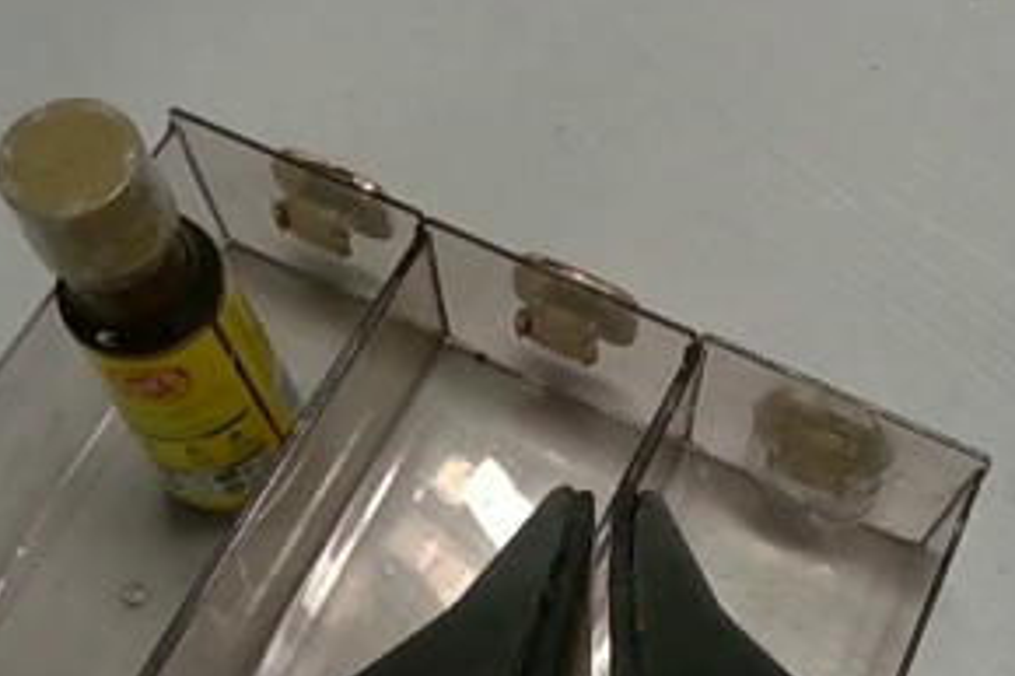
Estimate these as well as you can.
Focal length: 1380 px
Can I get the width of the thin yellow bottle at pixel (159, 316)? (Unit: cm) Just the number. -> 3.5
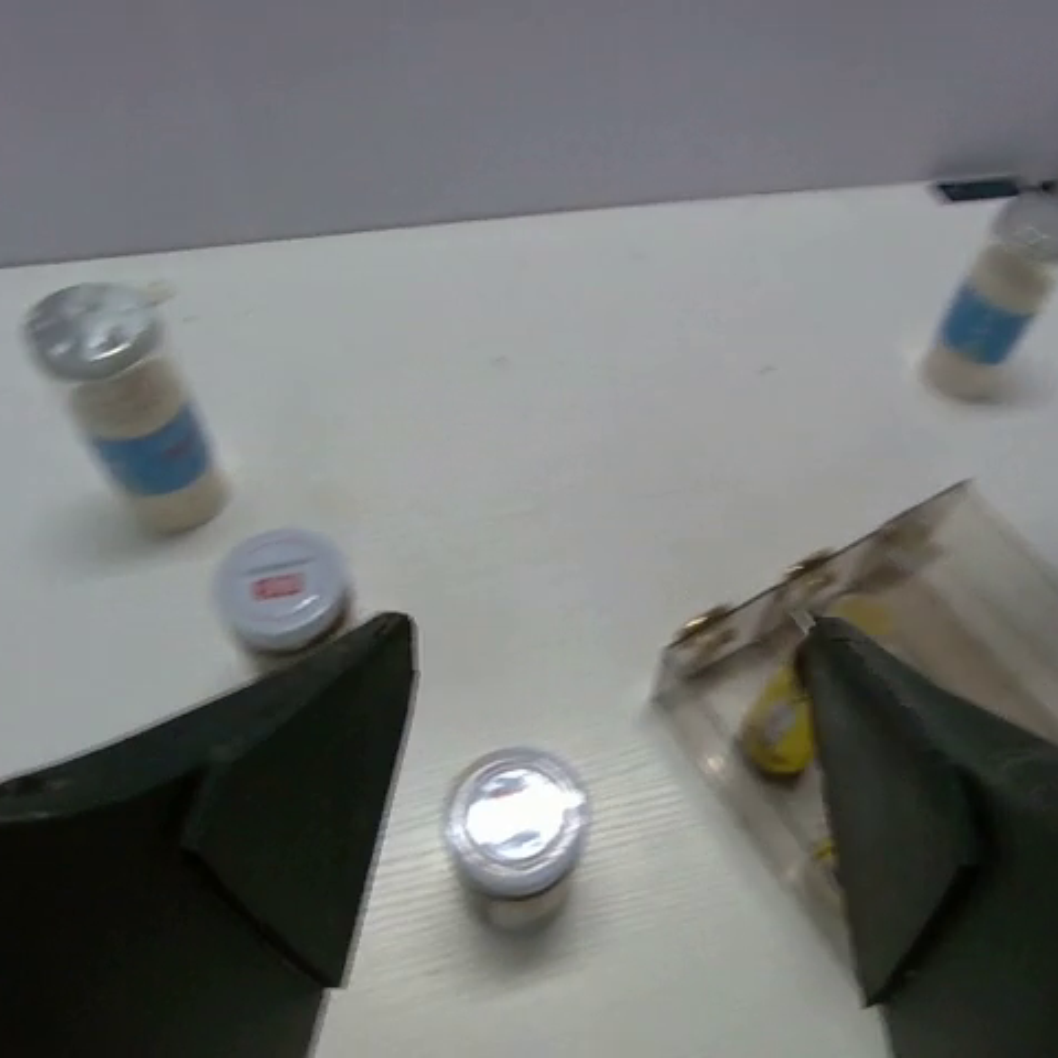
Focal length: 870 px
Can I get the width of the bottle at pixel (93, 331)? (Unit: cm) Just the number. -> 5.7
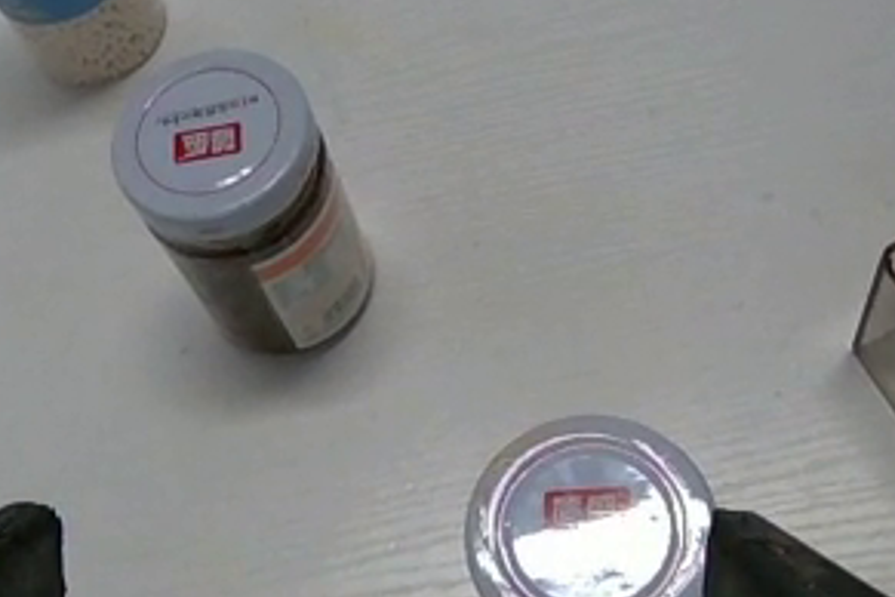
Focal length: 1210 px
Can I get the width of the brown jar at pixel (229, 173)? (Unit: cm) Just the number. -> 5.7
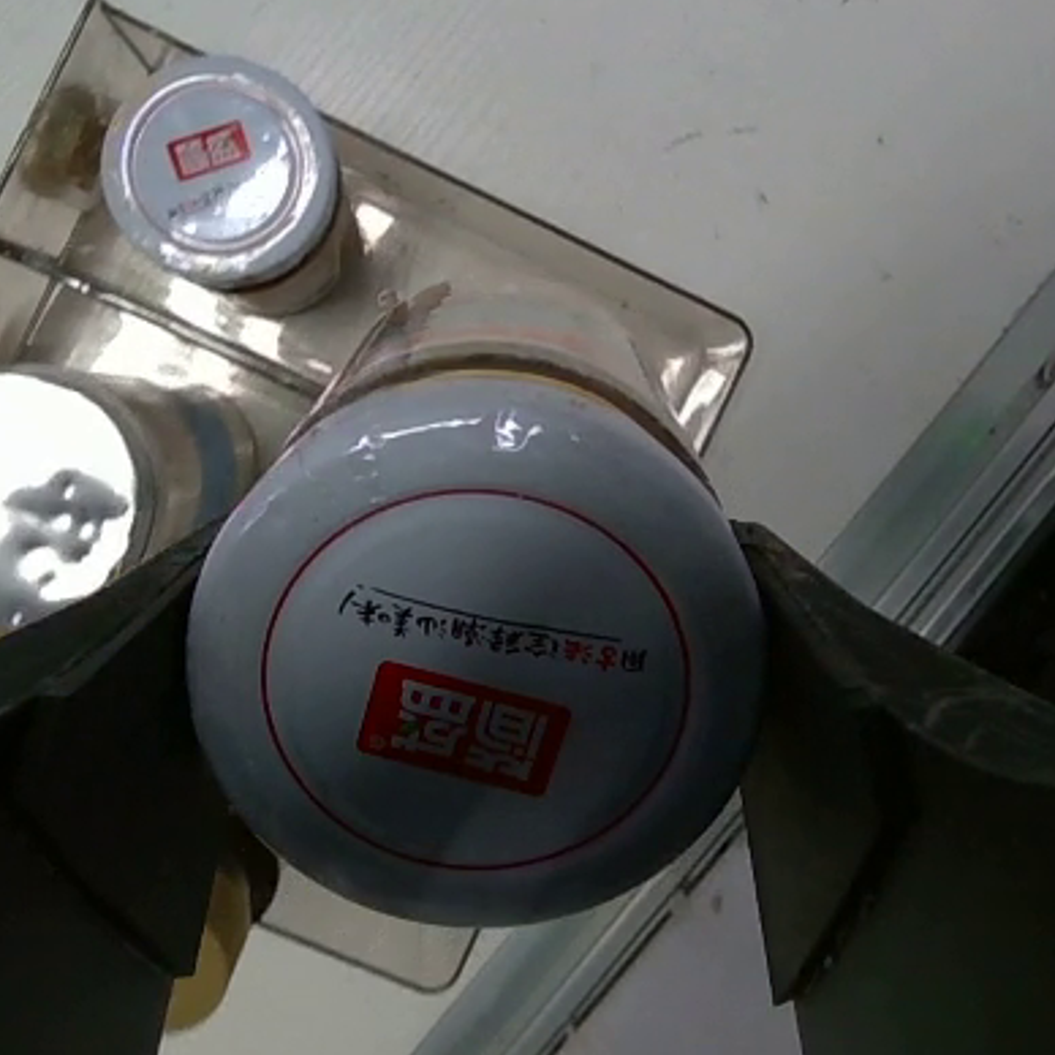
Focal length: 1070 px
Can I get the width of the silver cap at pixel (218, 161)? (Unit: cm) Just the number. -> 6.0
